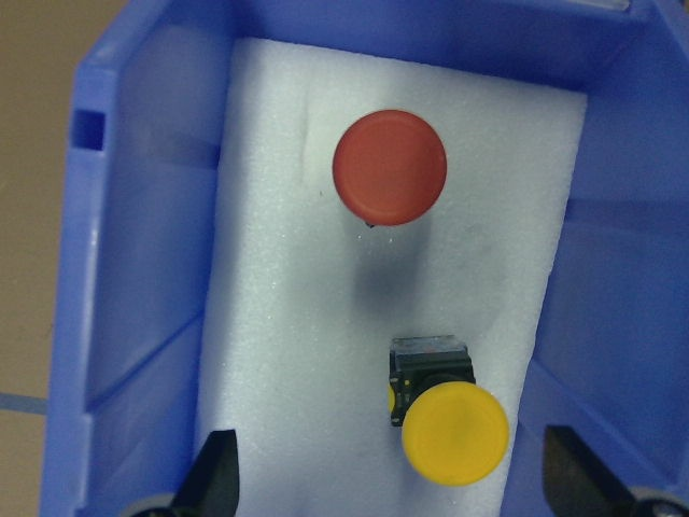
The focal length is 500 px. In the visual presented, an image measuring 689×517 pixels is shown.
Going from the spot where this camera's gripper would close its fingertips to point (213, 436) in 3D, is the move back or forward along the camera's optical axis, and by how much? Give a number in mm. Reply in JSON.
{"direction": "back", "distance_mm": 21}

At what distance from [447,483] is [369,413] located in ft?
0.265

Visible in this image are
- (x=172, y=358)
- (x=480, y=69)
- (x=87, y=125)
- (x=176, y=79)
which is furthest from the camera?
(x=480, y=69)

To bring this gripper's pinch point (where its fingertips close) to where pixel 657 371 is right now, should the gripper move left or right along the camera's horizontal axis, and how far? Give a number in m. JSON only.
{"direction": "right", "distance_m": 0.092}

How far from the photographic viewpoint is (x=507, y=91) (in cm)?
24.0

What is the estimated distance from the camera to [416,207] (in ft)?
0.544

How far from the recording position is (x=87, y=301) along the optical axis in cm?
14.0

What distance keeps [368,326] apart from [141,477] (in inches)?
4.69

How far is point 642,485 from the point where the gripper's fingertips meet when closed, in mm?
86

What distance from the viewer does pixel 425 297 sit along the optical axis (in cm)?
25.0

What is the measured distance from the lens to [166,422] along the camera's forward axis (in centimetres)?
22.0

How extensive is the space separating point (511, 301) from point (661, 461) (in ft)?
0.343

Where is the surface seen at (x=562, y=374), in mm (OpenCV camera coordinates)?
(98, 52, 228)

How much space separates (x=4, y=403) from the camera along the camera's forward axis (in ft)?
0.936

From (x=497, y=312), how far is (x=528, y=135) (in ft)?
0.291

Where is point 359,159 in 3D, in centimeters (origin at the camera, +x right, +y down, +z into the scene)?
(0.4, -3.3, 16.4)

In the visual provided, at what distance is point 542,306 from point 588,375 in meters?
0.052

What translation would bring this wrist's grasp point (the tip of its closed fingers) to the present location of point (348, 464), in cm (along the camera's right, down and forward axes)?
(-1.2, 4.9, 10.0)

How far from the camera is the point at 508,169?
0.244 meters

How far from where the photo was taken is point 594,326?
0.208m

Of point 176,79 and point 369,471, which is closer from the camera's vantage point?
point 176,79

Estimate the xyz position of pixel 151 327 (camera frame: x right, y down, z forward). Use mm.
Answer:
(-74, 25, 187)

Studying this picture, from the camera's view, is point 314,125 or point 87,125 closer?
point 87,125

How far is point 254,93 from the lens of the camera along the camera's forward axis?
238 mm

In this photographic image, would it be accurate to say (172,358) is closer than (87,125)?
No

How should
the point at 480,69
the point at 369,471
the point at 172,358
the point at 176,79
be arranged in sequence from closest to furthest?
the point at 176,79
the point at 172,358
the point at 480,69
the point at 369,471

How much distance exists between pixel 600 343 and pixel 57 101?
11.34 inches
